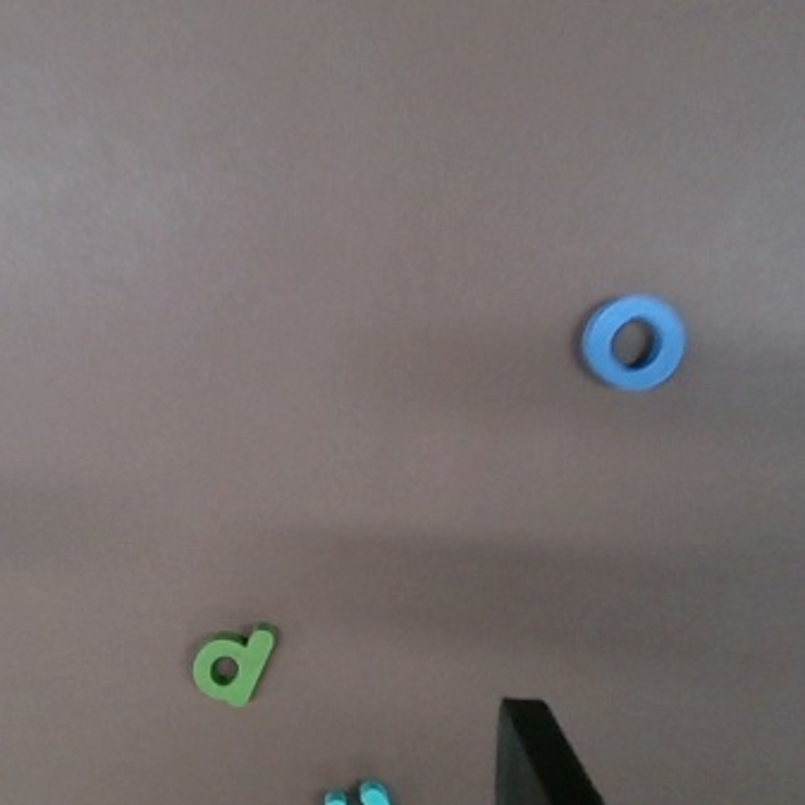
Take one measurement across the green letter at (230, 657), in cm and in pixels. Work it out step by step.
Actual span ≈ 2.3 cm
Endpoints: (204, 645), (260, 671)
Span in pixels = √((260 − 204)² + (671 − 645)²) = 62 px
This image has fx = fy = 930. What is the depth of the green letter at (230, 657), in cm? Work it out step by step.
Depth = focal length × actual span / span in pixels = 930 × 2.3 / 62 = 34.5 cm
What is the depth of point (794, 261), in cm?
32.3
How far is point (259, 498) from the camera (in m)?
0.34
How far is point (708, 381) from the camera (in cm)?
33.0
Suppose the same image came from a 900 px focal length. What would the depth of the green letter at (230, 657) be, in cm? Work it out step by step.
Depth = focal length × actual span / span in pixels = 900 × 2.3 / 62 = 33.4 cm
